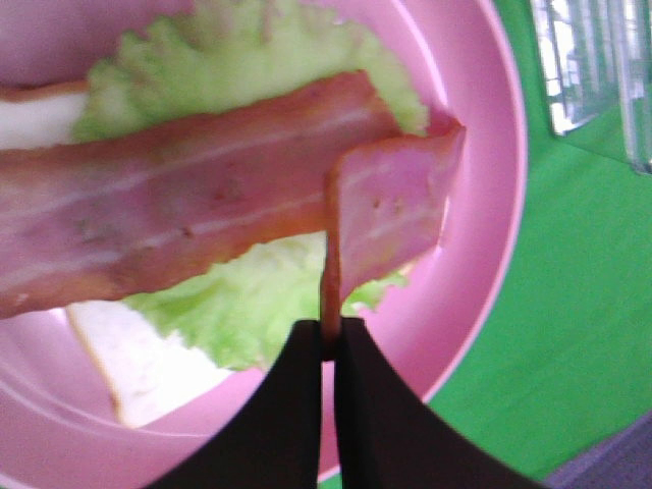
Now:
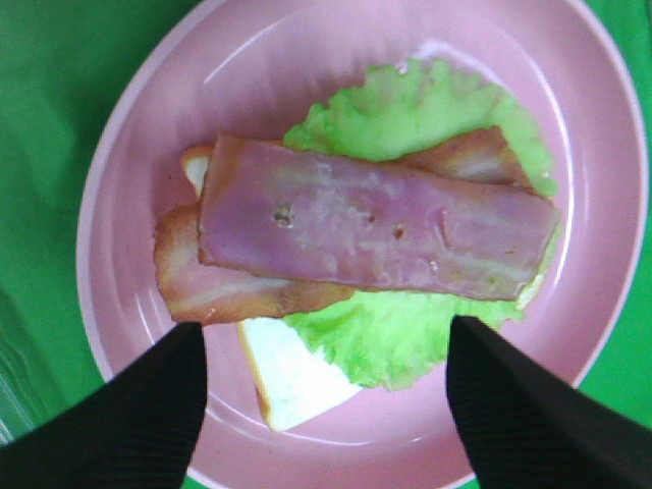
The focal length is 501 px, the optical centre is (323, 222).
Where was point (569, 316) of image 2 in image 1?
[455, 277]
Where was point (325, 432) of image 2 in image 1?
[196, 425]
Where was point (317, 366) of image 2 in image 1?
[175, 351]
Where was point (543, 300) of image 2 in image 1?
[429, 262]
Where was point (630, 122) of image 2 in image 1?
[503, 68]
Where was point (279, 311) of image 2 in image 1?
[115, 291]
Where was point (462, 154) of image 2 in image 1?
[323, 101]
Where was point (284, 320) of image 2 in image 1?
[124, 302]
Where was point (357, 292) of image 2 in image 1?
[215, 265]
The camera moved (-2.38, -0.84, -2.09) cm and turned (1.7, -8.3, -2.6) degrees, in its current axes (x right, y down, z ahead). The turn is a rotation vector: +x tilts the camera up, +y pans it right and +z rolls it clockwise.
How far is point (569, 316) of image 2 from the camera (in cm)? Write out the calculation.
Match in image 1: (455, 277)
Lens distortion: small
Corrected for the turn = (455, 277) rotated by (-1.7, 8.3, 2.6) degrees = (534, 303)
Parallax in x = 534 − 569 = -35 px
Pixels from centre = 534 − 323 = 211 px
Depth = (focal length × move right − pixels from centre × move ahead) ÷ parallax = (501 × (-2.38) − 211 × (-2.09)) ÷ (-35) = (-1192.38 − (-440.99)) ÷ (-35) = -751.39 ÷ (-35) = 21.5 cm
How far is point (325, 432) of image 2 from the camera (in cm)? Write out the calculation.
Match in image 1: (196, 425)
Lens distortion: small
Corrected for the turn = (196, 425) rotated by (-1.7, 8.3, 2.6) degrees = (261, 432)
Parallax in x = 261 − 325 = -64 px
Pixels from centre = 261 − 323 = -62 px
Depth = (focal length × move right − pixels from centre × move ahead) ÷ parallax = (501 × (-2.38) − (-62) × (-2.09)) ÷ (-64) = (-1192.38 − 129.58) ÷ (-64) = -1321.96 ÷ (-64) = 20.7 cm
